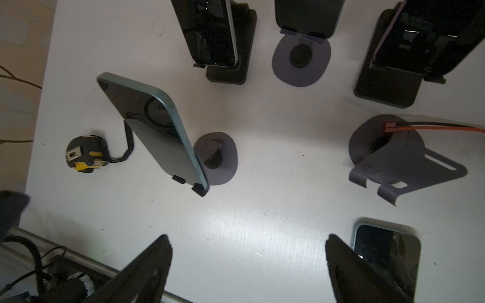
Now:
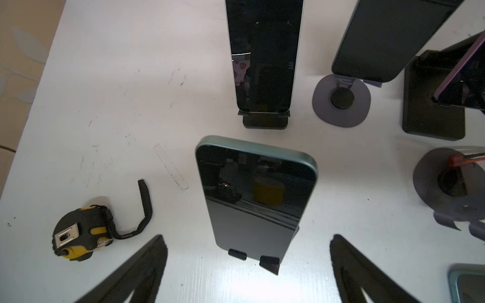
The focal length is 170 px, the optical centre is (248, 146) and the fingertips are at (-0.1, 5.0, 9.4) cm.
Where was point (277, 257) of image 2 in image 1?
[201, 184]
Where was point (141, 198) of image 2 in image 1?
[125, 134]
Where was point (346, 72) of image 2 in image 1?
[290, 26]
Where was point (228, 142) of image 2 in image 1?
[120, 79]
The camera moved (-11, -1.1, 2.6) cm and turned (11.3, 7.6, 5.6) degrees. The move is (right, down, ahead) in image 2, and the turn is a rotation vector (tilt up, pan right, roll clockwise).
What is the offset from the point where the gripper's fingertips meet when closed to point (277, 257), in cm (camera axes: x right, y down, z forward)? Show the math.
Same point in image 1: (201, 184)
Lens distortion: small
Without the rotation = (201, 184) rotated by (-11.3, -7.6, -5.6) degrees = (177, 230)
Disparity in x = 177 − 277 = -100 px
Pixels from centre = 177 − 248 = -71 px
Depth = (focal length × move right − pixels from centre × move ahead) ÷ disparity = (170 × (-11) − (-71) × 2.6) ÷ (-100) = (-1870 − (-184.6)) ÷ (-100) = -1685.4 ÷ (-100) = 16.9 cm
Right of the camera ≈ 2.9 cm
Down from the camera ≈ 10.4 cm
From the fingertips = (right, down, depth) − fingertips = (2.9, 10.4, 16.9) − (-0.1, 5.0, 9.4) = (3.0, 5.4, 7.5) cm
Would closing now pinch that exact spot? no
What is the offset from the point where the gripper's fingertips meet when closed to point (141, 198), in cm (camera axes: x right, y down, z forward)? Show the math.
Same point in image 1: (125, 134)
Lens distortion: small
Without the rotation = (125, 134) rotated by (-11.3, -7.6, -5.6) degrees = (86, 183)
Disparity in x = 86 − 141 = -55 px
Pixels from centre = 86 − 248 = -162 px
Depth = (focal length × move right − pixels from centre × move ahead) ÷ disparity = (170 × (-11) − (-162) × 2.6) ÷ (-55) = (-1870 − (-421.2)) ÷ (-55) = -1448.8 ÷ (-55) = 26.3 cm
Right of the camera ≈ -16.6 cm
Down from the camera ≈ 7.6 cm
From the fingertips = (right, down, depth) − fingertips = (-16.6, 7.6, 26.3) − (-0.1, 5.0, 9.4) = (-16.5, 2.6, 16.9) cm
Would closing now pinch that exact spot? no
